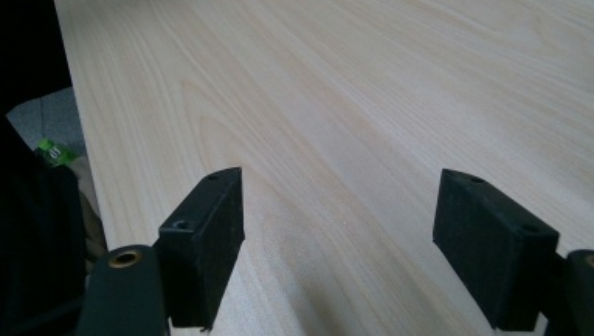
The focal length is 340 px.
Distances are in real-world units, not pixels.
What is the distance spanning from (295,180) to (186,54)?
14.1 centimetres

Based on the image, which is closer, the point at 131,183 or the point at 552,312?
the point at 552,312

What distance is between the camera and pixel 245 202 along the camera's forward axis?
0.506 ft

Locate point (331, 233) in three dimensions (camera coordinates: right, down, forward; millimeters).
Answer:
(14, 26, 136)

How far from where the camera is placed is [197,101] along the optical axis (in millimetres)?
204

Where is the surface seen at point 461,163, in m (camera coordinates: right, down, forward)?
(0.069, -0.002, 0.140)

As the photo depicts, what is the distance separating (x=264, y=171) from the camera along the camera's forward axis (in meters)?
0.16

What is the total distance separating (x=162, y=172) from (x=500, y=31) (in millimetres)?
197

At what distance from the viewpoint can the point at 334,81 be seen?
0.19 m

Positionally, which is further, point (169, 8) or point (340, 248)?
point (169, 8)

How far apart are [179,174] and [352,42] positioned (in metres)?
0.13

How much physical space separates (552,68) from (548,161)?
0.185 ft

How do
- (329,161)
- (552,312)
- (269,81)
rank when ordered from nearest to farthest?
1. (552,312)
2. (329,161)
3. (269,81)

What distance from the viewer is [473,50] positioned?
0.577 ft

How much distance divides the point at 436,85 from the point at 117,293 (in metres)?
0.16

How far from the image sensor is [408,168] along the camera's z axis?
144mm

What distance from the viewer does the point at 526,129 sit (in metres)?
0.14

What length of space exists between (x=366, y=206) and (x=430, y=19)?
132 mm

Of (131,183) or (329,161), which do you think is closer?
(329,161)

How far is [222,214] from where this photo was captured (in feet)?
0.26

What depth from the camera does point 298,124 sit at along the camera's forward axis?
17.4cm

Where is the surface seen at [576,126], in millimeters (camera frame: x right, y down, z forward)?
(117, -18, 137)

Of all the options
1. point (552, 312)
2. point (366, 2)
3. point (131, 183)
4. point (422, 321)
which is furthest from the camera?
point (366, 2)
